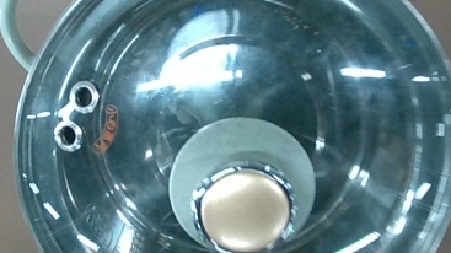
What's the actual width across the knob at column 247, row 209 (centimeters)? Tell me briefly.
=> Width-wise, the knob at column 247, row 209 comes in at 4.0 cm.
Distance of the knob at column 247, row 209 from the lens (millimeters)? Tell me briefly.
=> The knob at column 247, row 209 sits 199 mm from the camera.
